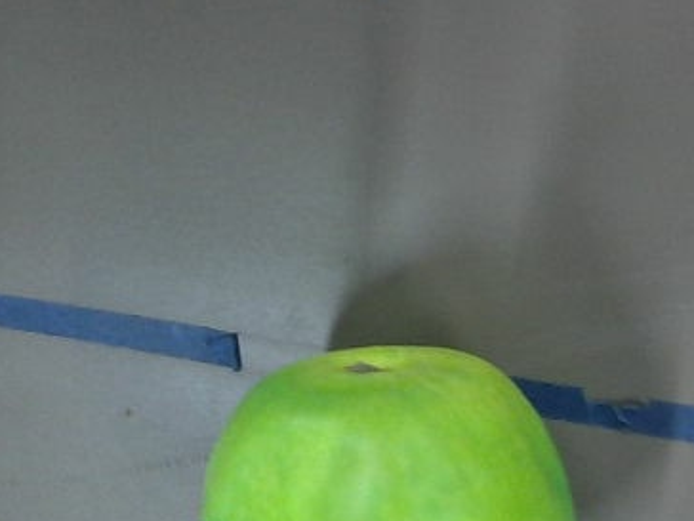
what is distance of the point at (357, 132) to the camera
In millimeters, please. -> The estimated depth of the point at (357, 132) from the camera is 221 mm.
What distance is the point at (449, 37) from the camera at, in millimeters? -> Seen from the camera, the point at (449, 37) lies at a depth of 209 mm.
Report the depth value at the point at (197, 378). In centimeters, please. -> Relative to the camera, the point at (197, 378) sits at a depth of 25.1 cm.
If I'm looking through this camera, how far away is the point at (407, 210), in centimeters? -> The point at (407, 210) lies at roughly 22.3 cm from the camera.
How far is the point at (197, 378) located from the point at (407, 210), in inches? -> The point at (197, 378) and the point at (407, 210) sit about 3.1 in from each other.
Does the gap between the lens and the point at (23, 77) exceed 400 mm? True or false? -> false
